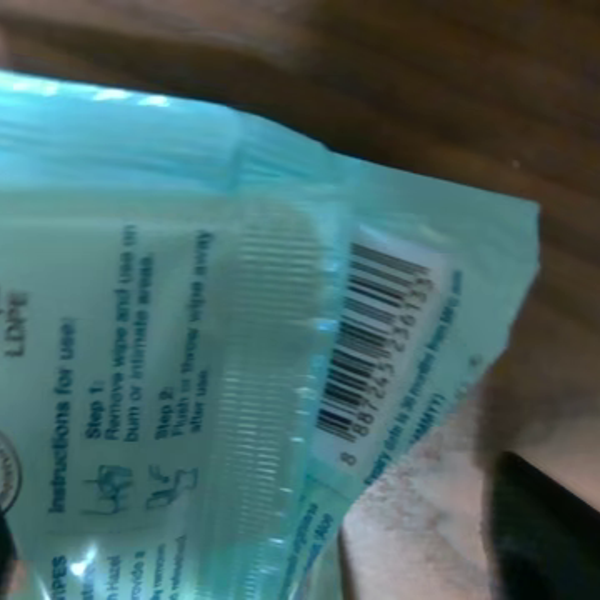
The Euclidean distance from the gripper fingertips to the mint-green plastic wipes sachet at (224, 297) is 0.049 m.
